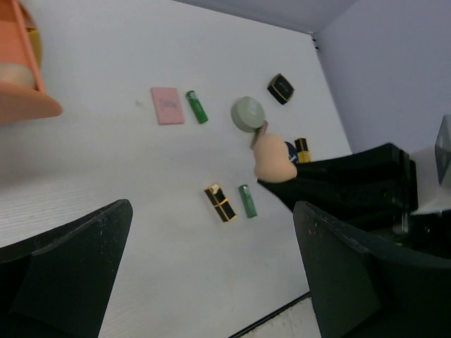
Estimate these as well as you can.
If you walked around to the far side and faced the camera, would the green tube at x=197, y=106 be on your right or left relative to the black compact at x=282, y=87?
Right
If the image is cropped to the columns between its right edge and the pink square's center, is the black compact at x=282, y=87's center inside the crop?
Yes
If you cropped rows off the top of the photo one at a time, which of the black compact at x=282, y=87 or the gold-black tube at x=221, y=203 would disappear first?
The black compact
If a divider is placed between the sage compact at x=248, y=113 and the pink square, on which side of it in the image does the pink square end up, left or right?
Left
